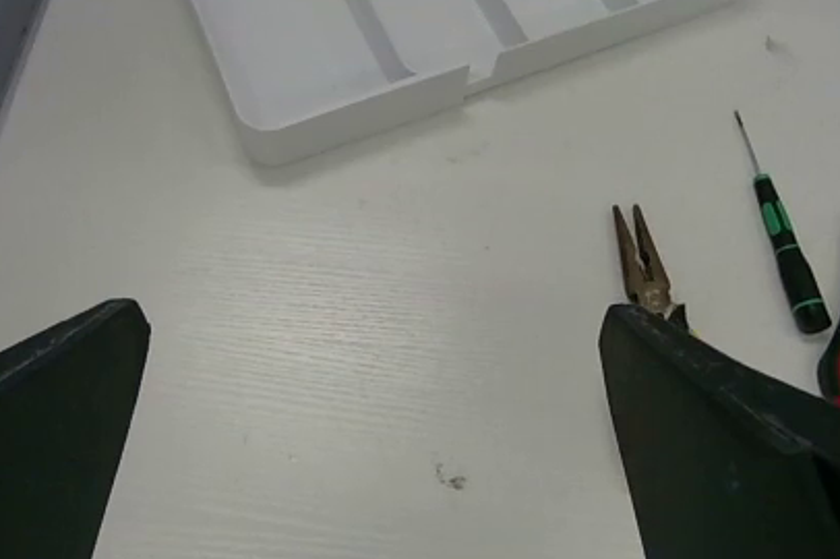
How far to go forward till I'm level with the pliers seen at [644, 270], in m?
Approx. 0.190 meters.
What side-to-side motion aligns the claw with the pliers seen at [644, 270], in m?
Roughly 0.141 meters to the right.
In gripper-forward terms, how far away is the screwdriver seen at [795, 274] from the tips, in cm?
18.4 centimeters.
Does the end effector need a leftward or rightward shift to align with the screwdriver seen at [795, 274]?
I'm going with right.
